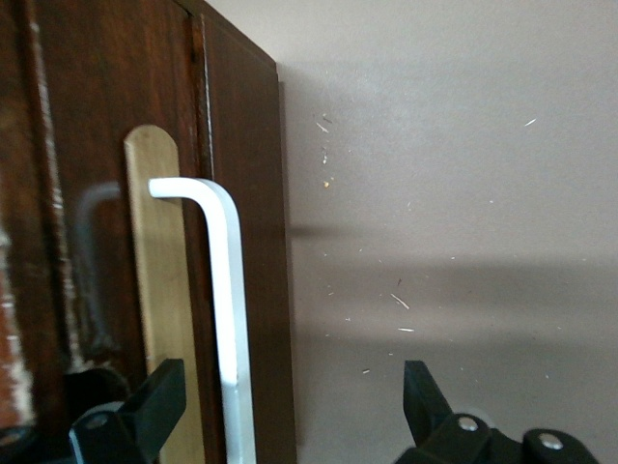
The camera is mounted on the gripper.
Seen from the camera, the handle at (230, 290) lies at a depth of 144 mm.
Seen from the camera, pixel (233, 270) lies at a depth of 145 mm.
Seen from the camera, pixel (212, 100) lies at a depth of 181 mm.
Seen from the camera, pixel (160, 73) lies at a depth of 151 mm.
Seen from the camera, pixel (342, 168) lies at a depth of 276 mm.
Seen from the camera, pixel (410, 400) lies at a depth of 136 mm.
